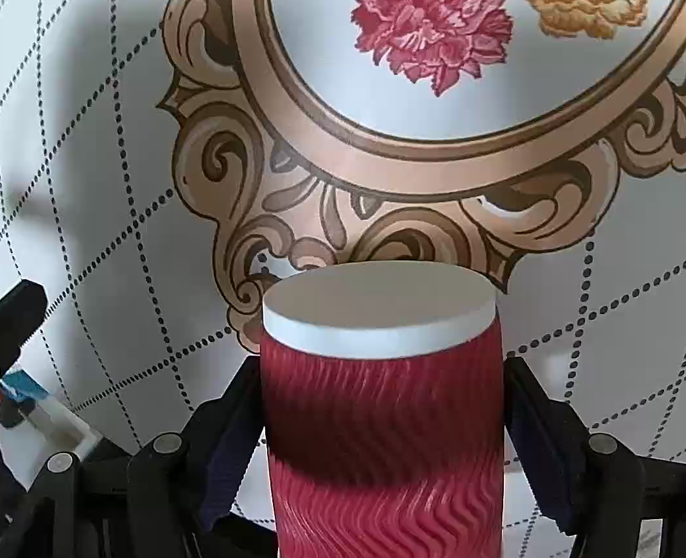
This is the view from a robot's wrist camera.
**What is the true 3D distance from point (443, 516) to the red ripple-walled paper cup at (382, 467)? [centimeters]**
Roughly 2.0 cm.

**At what distance from the camera does the red ripple-walled paper cup at (382, 467) appear? [centimeters]**
That's 7.7 cm.

**Of point (640, 440) and point (443, 516), which sits deeper in the scene?**
The farther one is point (640, 440).

**camera to point (417, 453) distance pls
[centimeters]**
I'd say 7.7 cm.

**I want to know how far point (425, 460) is from the camera. [centimeters]**
Around 7.7 cm.

**So how far away from us is point (374, 553) in this picture? [centimeters]**
Its depth is about 7.8 cm.

